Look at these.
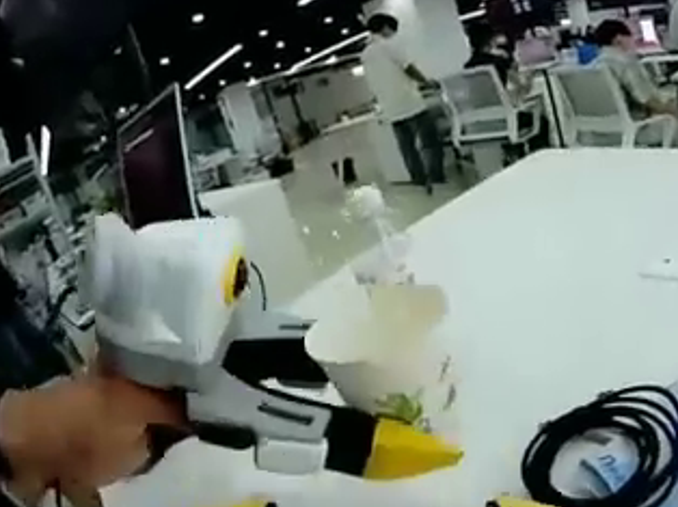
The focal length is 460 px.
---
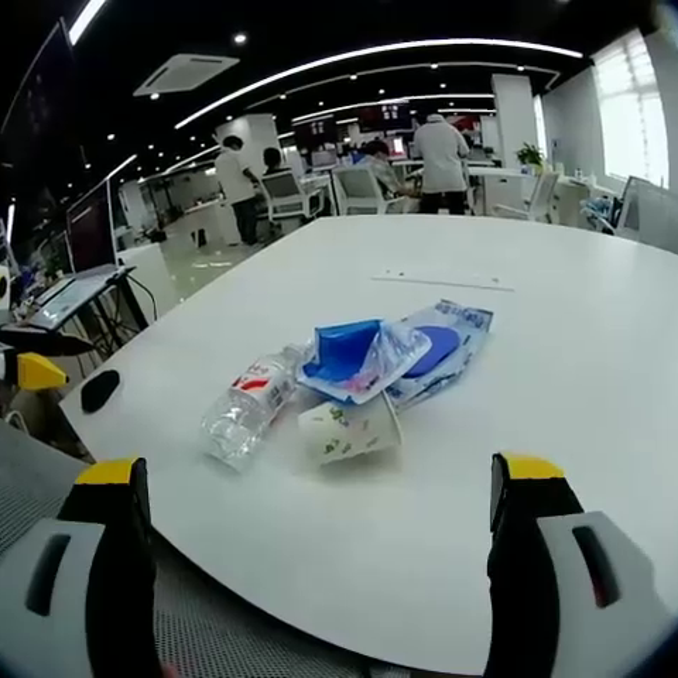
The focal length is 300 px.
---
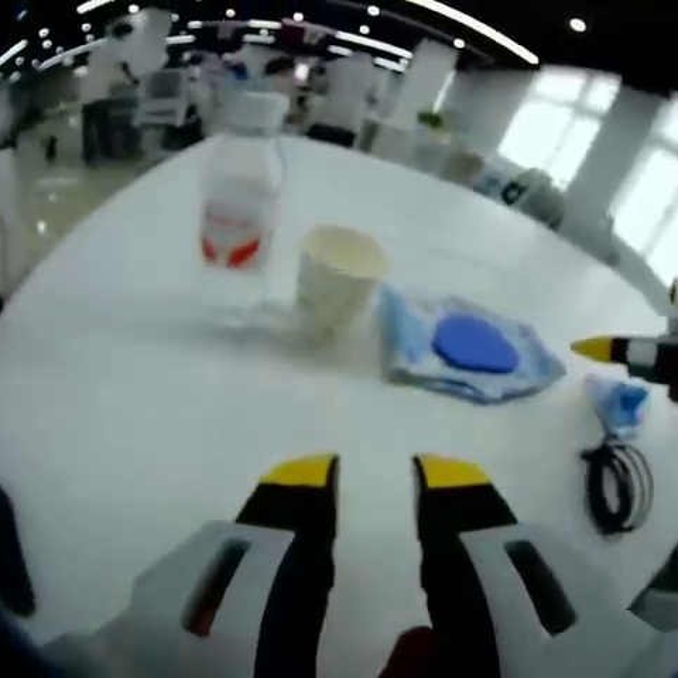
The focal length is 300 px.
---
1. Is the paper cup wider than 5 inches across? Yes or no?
No
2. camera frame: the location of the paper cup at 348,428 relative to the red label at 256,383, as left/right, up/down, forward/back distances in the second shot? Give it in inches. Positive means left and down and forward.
-3.5, +1.0, -2.7
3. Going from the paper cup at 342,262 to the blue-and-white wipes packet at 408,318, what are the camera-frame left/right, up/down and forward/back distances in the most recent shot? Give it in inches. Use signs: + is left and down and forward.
-2.2, +1.4, +3.1
